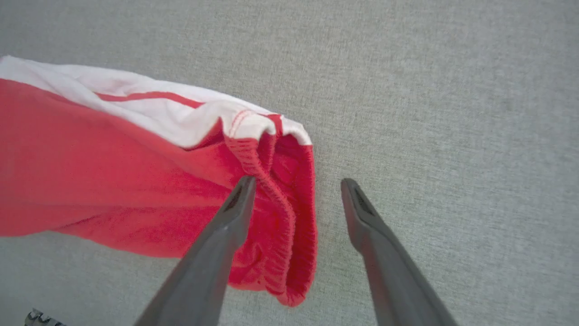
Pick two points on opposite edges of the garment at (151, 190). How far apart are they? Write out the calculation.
Real size ≈ 12.2 cm
Edges: (136, 253), (177, 83)
Size in the image = √((177 - 136)² + (253 - 83)²) = 175 px
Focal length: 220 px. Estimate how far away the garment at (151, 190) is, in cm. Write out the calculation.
Depth = focal length · real size / size in the image = 220 · 12.2 / 175 = 15.3 cm
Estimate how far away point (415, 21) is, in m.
0.150
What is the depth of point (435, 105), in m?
0.139
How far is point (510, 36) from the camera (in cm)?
14.1
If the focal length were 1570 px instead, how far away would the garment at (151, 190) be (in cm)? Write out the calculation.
Depth = focal length · real size / size in the image = 1570 · 12.2 / 175 = 109.5 cm
